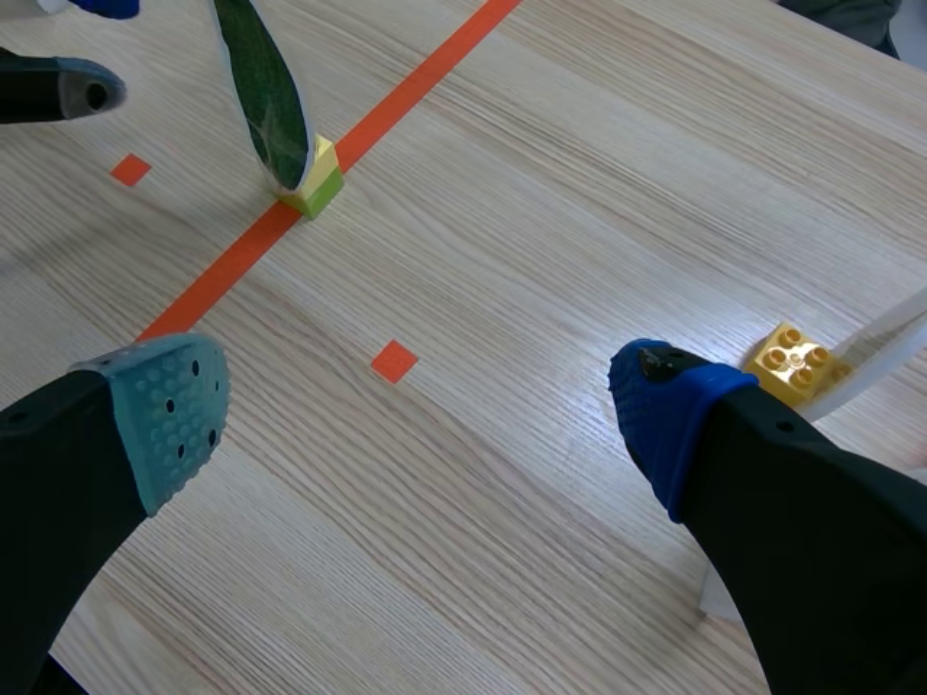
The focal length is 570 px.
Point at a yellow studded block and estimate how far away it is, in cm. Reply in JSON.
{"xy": [323, 184], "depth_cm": 33.9}
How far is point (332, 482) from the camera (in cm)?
29.1
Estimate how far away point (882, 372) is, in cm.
23.1
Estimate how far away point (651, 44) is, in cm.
40.9
